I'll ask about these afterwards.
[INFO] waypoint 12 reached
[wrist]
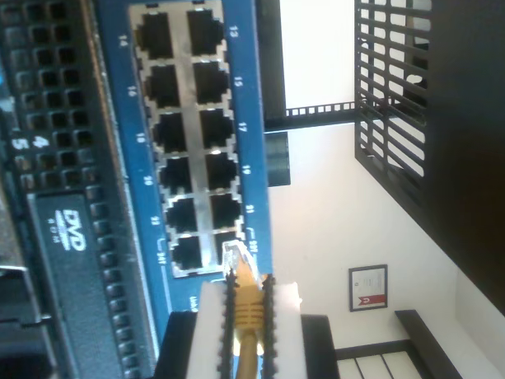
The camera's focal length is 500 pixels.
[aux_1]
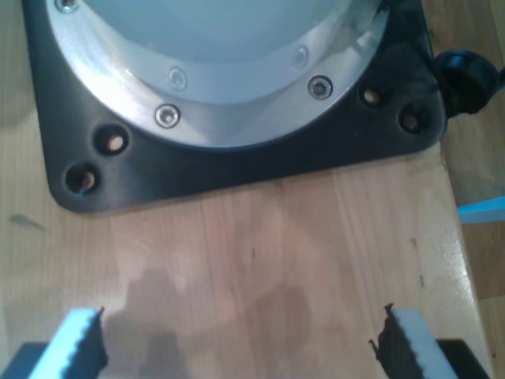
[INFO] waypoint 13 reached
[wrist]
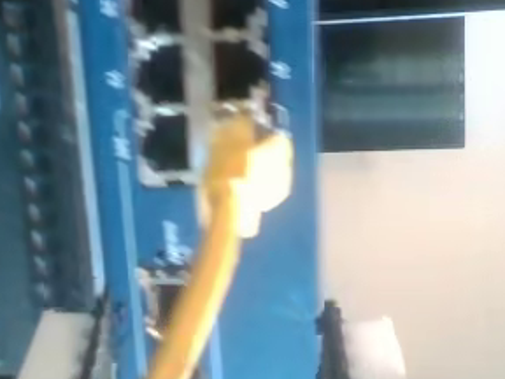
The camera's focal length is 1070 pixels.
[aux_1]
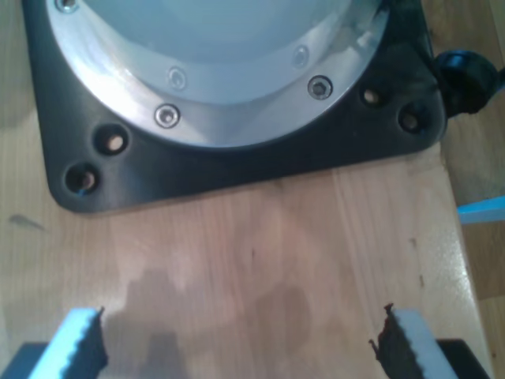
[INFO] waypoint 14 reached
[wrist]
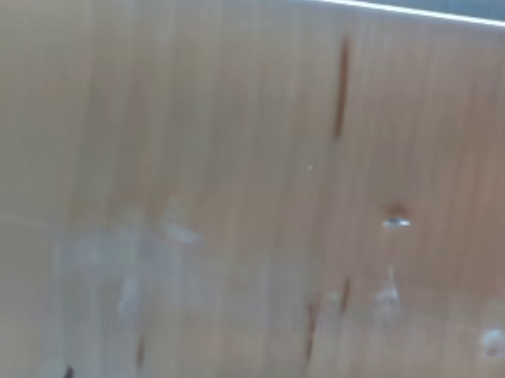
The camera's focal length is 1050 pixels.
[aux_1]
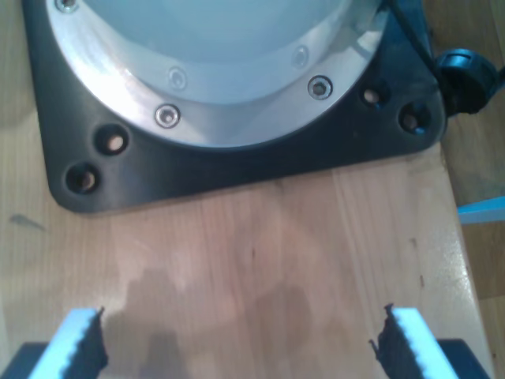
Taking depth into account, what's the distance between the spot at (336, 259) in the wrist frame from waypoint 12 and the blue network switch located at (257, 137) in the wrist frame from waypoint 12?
294 cm
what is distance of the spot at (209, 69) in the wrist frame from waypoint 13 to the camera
20 cm
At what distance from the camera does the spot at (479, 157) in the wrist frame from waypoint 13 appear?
274 cm
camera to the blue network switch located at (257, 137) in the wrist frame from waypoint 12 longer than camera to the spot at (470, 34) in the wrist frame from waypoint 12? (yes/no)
no
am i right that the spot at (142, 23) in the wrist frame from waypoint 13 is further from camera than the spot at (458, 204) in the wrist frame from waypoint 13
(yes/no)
no
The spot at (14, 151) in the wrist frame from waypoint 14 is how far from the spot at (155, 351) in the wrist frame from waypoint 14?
4 cm
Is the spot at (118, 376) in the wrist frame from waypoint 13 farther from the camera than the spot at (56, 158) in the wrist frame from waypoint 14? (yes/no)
yes
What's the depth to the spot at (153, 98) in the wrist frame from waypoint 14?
17 cm
